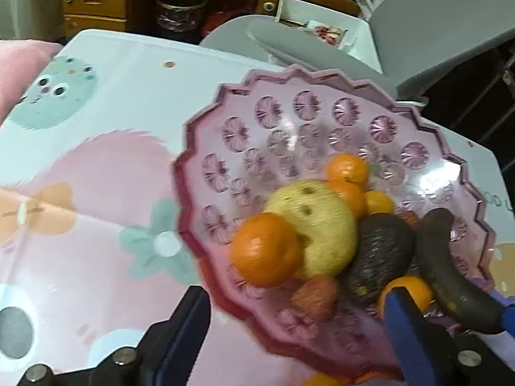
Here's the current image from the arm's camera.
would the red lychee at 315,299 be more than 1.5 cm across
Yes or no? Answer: Yes
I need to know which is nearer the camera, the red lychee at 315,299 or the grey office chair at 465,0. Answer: The red lychee
